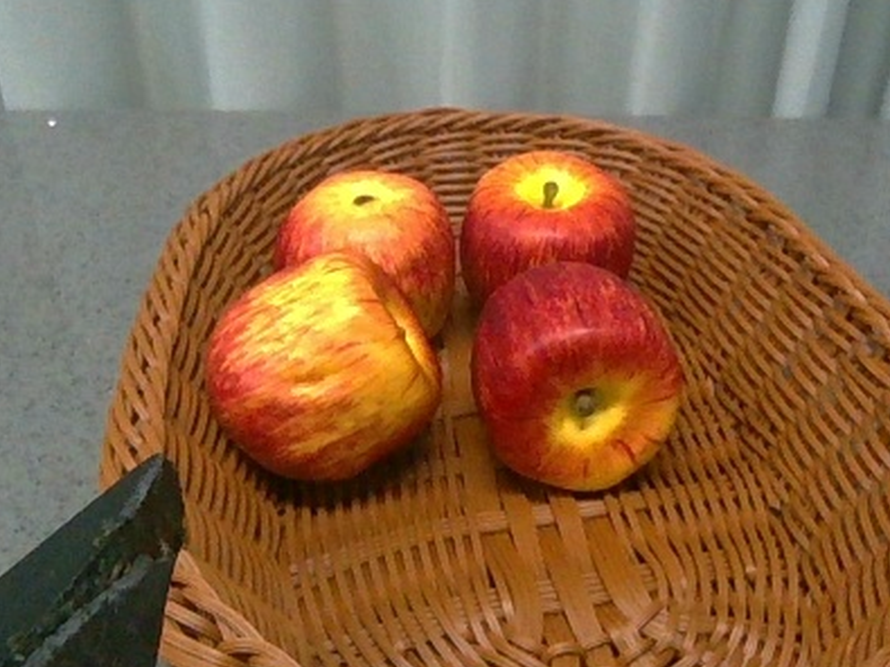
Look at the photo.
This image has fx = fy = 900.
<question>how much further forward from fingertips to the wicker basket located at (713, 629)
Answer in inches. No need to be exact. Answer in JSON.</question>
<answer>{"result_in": 3}</answer>
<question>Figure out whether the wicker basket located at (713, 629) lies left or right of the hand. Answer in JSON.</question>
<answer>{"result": "right"}</answer>
